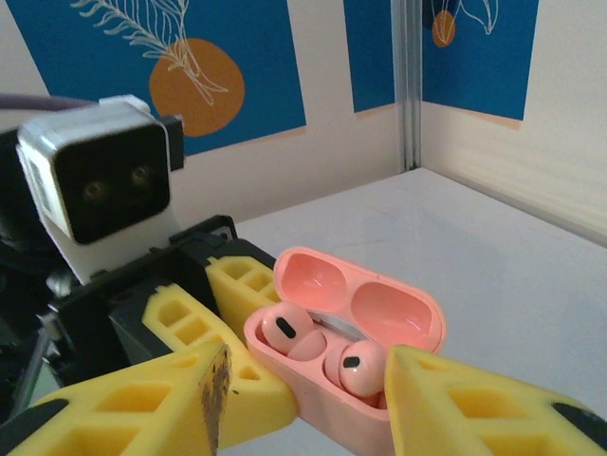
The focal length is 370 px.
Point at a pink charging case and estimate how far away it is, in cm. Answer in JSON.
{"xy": [391, 311], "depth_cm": 11.1}
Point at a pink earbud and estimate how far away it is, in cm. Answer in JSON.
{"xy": [289, 332], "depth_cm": 11.1}
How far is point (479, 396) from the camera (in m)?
0.07
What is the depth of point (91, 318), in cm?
14.3
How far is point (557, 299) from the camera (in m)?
0.41
